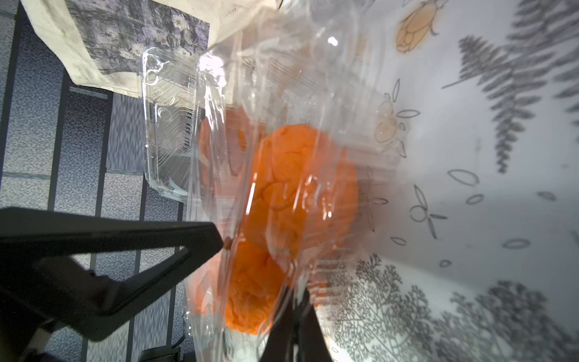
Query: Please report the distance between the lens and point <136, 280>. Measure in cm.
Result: 9.8 cm
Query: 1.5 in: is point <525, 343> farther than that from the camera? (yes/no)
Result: yes
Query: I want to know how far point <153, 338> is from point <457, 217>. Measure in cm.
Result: 76.5 cm
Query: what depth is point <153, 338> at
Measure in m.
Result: 0.560 m
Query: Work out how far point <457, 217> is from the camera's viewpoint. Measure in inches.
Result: 2.9 in
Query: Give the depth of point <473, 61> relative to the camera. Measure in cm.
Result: 7.4 cm
